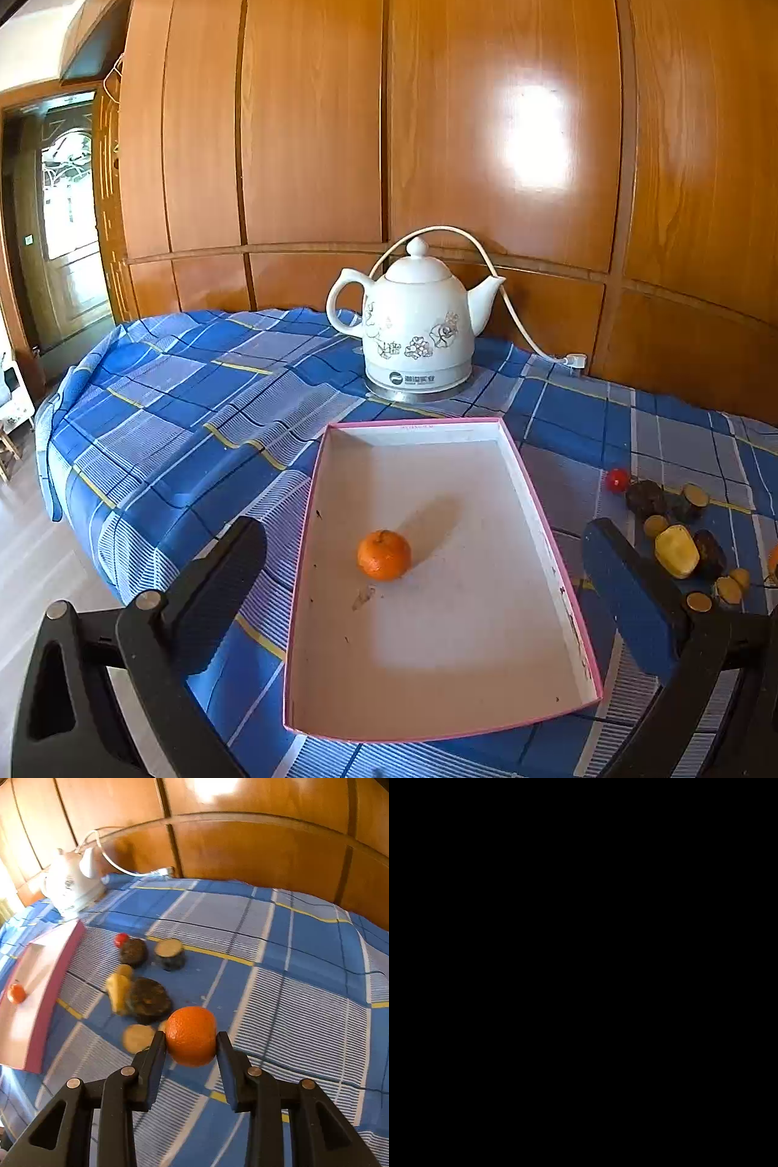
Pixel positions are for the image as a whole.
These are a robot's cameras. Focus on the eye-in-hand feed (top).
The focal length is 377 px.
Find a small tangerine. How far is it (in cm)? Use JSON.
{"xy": [385, 555], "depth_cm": 24.6}
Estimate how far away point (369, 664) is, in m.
0.203
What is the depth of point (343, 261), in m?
0.666
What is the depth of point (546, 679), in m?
0.189
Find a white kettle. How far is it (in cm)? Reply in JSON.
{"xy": [417, 325], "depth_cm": 43.0}
